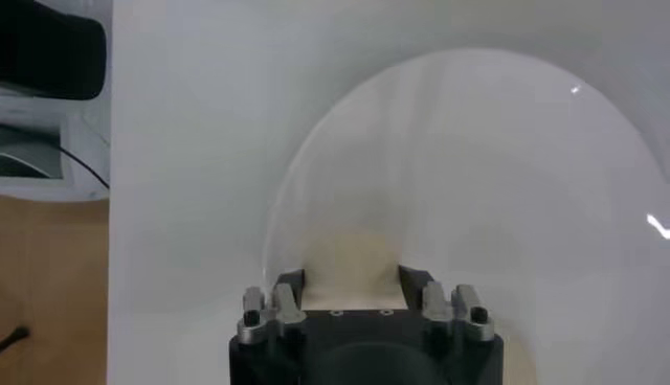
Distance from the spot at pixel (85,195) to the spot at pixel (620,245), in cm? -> About 96.0 cm
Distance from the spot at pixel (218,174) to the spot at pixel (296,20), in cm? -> About 13.0 cm
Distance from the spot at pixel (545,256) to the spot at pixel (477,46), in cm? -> About 17.5 cm
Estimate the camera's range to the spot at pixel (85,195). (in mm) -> About 788 mm
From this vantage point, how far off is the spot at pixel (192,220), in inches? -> About 9.9 in
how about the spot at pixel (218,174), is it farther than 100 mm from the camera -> Yes
